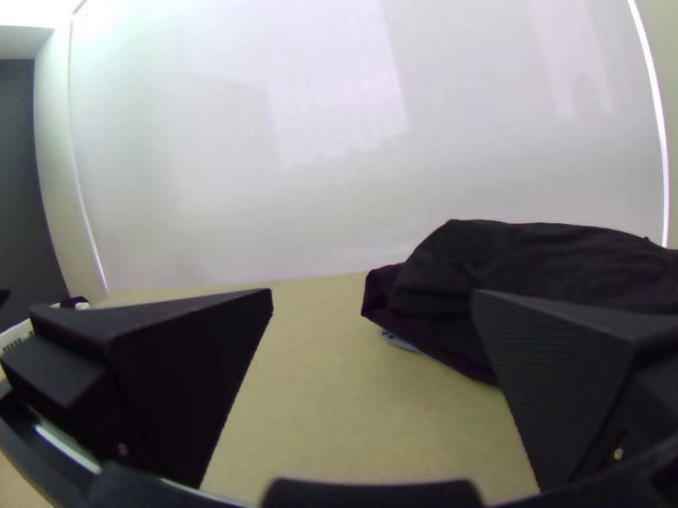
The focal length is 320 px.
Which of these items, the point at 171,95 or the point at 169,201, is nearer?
the point at 171,95

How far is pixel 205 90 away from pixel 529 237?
783 millimetres

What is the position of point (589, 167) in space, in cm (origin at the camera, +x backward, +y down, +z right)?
(-51.0, -16.7, 51.9)

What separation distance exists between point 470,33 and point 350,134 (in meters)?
0.333

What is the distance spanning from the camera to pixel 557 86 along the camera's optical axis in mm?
477

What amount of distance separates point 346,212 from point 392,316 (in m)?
0.389

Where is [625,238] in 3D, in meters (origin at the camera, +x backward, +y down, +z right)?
(-0.206, -0.005, 0.254)

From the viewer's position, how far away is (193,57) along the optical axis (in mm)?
675

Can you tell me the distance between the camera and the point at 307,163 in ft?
2.235

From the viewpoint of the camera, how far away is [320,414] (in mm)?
269

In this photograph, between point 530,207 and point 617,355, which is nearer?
point 617,355

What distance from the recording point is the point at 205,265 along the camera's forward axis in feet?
2.821

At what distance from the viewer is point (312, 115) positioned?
64.4 cm

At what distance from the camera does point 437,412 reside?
0.771 feet

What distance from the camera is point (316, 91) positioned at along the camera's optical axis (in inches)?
24.59

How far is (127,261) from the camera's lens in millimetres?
982

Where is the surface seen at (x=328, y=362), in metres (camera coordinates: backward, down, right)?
(-0.347, 0.121, -0.014)

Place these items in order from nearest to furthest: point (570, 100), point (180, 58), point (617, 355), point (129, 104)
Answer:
point (617, 355) < point (570, 100) < point (180, 58) < point (129, 104)

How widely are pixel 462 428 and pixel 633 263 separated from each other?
0.181 m

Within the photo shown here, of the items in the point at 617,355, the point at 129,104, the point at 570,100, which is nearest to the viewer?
the point at 617,355

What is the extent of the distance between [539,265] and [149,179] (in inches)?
38.47

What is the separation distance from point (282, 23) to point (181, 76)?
32.4 centimetres

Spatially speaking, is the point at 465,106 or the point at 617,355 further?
the point at 465,106
